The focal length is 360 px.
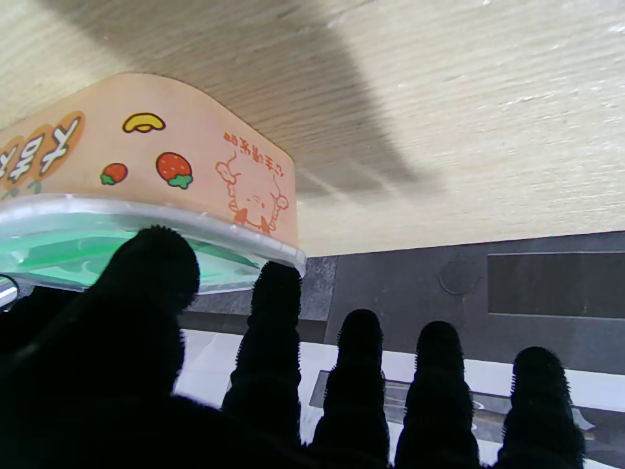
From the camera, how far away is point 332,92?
0.427ft

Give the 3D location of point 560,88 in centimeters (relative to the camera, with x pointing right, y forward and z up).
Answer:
(8.8, 12.4, 5.1)

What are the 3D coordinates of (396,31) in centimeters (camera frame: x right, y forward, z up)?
(2.5, 10.4, 5.9)

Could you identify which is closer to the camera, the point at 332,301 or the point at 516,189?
the point at 516,189

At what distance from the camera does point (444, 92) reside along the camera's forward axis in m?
0.128

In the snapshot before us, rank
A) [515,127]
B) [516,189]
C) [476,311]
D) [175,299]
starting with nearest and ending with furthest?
1. [175,299]
2. [515,127]
3. [516,189]
4. [476,311]

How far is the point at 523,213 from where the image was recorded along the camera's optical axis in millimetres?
247

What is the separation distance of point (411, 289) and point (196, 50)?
1.005ft

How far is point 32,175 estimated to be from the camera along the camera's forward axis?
122mm

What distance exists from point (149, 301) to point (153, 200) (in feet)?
0.171

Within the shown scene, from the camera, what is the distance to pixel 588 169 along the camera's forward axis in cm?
18.0

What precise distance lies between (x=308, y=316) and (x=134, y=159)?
0.323m

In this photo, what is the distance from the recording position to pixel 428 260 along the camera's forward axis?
14.24 inches

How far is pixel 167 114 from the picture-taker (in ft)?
0.392

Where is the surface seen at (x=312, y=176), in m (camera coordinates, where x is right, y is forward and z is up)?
(0.000, 0.198, 0.032)

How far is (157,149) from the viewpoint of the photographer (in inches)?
4.51

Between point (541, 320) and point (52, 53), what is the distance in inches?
14.29

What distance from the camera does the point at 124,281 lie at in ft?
0.221

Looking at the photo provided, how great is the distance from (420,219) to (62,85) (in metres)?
0.220

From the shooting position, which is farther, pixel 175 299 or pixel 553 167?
pixel 553 167

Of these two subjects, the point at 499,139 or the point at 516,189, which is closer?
the point at 499,139

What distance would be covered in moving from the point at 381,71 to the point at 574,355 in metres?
0.295

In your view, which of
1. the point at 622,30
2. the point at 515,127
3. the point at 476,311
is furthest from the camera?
the point at 476,311
